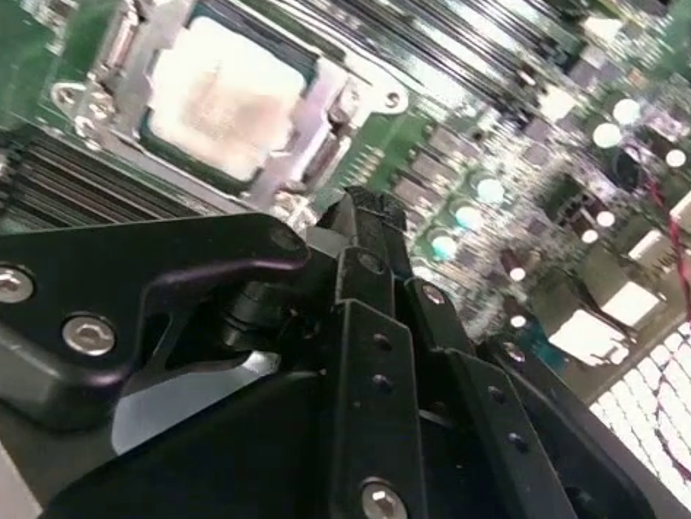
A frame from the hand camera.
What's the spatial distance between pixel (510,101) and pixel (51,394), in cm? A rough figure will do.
16 centimetres

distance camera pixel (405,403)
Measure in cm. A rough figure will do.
8 centimetres

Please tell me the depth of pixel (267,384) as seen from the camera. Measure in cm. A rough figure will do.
8 centimetres

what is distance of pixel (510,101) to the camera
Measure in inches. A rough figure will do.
7 inches

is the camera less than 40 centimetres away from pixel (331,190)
Yep

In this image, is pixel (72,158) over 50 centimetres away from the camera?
Nope

